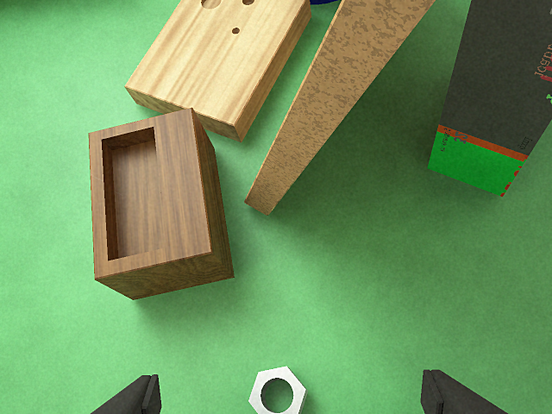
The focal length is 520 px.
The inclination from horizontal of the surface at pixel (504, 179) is 90 deg.
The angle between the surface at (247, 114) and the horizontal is 89 deg.
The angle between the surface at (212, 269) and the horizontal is 90 deg.
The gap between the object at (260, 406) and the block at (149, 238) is 0.042 meters.
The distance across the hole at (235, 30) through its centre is 0.004 meters.
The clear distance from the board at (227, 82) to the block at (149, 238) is 0.008 meters.
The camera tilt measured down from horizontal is 66 deg.
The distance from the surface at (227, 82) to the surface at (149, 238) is 0.086 meters.
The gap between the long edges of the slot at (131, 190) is 0.023 meters.
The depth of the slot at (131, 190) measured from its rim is 0.010 meters.
